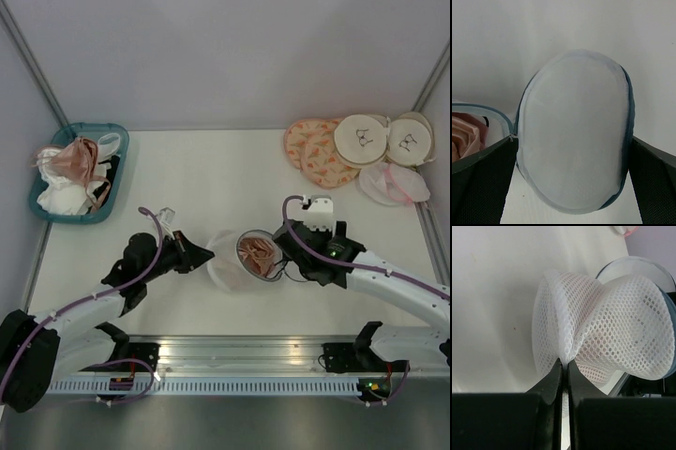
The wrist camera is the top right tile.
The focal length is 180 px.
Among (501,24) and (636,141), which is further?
(501,24)

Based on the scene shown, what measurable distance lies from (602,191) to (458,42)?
277 millimetres

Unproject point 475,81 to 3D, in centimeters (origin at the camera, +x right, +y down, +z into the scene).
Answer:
(-12.8, -4.5, 26.9)

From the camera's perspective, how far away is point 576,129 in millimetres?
134

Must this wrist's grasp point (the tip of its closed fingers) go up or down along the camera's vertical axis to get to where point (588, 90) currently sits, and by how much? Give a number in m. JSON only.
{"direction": "up", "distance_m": 0.037}

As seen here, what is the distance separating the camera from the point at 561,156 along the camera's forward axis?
0.135 metres

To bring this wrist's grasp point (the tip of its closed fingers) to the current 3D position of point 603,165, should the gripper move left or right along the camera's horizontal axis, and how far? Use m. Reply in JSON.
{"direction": "right", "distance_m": 0.024}

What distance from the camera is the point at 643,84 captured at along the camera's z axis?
292mm

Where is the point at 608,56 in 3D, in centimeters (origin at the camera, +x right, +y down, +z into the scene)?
(7.1, -8.8, 28.8)

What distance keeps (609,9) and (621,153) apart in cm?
25.7

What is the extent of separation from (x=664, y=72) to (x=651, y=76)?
0.025 m

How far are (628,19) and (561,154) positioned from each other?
266 mm

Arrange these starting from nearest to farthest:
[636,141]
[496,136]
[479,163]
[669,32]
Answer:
[479,163]
[636,141]
[496,136]
[669,32]

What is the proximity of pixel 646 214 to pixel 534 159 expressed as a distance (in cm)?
8.3

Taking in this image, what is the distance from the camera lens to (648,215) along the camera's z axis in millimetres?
101

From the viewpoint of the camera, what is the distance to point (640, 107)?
11.44 inches

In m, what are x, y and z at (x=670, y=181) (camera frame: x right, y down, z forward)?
(0.047, 0.030, 0.077)

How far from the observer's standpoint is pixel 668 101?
295 mm

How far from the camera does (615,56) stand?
28.9 cm

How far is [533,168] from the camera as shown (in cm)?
13.8

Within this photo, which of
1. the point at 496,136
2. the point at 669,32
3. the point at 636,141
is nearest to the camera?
the point at 636,141

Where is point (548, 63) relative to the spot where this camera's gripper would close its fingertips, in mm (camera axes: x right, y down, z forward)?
(-28, -95, 130)

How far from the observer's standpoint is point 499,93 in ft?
0.889

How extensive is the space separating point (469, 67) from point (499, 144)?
0.637 ft

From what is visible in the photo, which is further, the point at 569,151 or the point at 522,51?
the point at 522,51

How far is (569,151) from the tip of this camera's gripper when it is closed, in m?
0.017

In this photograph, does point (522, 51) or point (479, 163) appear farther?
point (522, 51)
